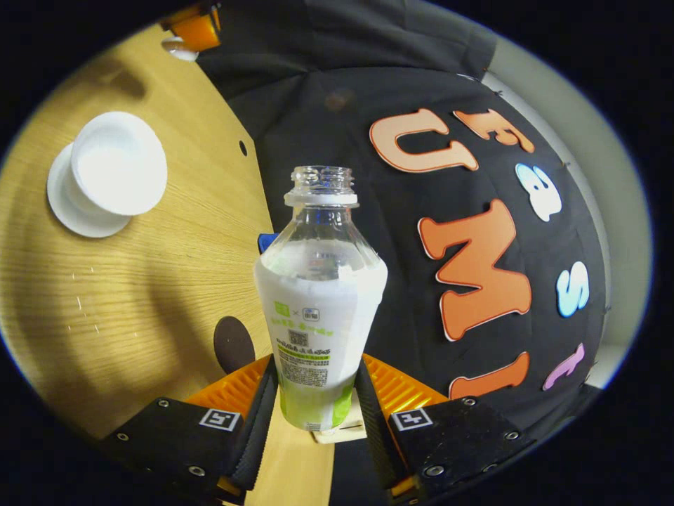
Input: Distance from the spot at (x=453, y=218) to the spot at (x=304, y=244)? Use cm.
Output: 53.3 cm
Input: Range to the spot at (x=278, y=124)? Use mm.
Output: 554 mm
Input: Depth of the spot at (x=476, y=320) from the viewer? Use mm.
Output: 471 mm
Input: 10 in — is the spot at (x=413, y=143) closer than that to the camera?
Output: nope
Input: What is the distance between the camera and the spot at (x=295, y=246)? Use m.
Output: 0.088 m
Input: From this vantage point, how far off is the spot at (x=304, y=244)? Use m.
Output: 0.088 m
